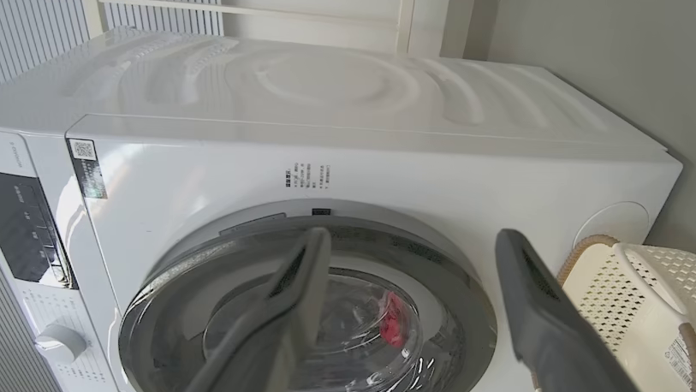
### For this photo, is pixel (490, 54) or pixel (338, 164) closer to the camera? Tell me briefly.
Closer: pixel (338, 164)

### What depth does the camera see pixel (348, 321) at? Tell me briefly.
27.7 in.

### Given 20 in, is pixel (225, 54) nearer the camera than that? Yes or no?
No

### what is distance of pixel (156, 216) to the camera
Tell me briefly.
About 19.1 in.

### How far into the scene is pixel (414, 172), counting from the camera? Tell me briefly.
Around 18.3 in.

